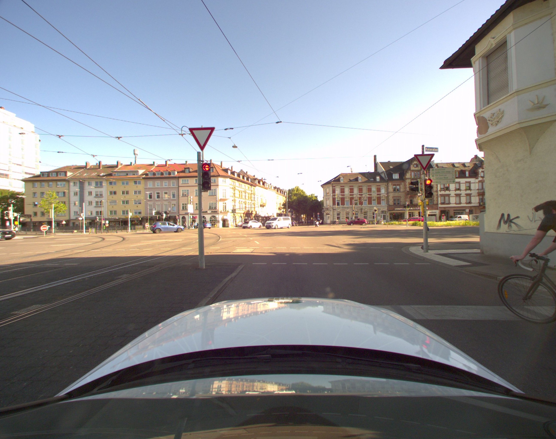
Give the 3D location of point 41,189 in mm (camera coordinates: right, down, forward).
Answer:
(-67897, -8144, 58866)

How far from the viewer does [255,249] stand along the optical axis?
10034mm

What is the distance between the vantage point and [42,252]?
10.9m

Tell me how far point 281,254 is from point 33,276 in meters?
7.44

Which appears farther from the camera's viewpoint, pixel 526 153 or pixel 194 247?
pixel 194 247

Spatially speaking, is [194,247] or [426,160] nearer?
[426,160]

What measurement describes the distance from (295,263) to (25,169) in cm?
12306

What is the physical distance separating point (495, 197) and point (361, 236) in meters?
9.44

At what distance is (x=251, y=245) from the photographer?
1169 centimetres

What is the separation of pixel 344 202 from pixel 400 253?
5025 cm

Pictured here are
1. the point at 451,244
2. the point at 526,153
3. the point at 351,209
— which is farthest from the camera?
the point at 351,209

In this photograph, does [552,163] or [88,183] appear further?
[88,183]

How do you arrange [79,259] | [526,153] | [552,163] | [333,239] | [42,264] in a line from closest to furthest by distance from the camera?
[552,163], [526,153], [42,264], [79,259], [333,239]

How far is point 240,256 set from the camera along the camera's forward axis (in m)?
8.20

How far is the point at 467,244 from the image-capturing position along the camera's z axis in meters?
10.4

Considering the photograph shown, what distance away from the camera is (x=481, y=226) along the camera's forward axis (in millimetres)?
7733

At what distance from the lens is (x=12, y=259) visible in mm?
8832

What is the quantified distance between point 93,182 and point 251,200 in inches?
1776

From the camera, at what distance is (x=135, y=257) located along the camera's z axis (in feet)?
27.7

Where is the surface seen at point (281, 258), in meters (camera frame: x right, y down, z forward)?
(0.00, 1.49, 7.85)

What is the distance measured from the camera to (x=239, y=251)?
9421 mm

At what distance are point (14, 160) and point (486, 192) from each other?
126772 millimetres

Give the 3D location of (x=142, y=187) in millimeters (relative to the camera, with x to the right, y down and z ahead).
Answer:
(-39082, -8469, 58439)
